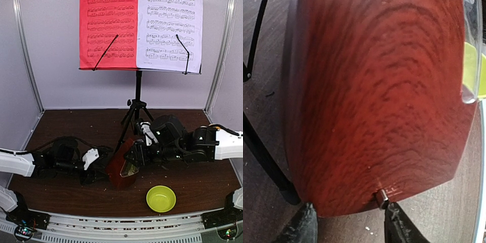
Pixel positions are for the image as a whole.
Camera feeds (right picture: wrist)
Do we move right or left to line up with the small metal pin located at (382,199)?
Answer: From what I can see, right.
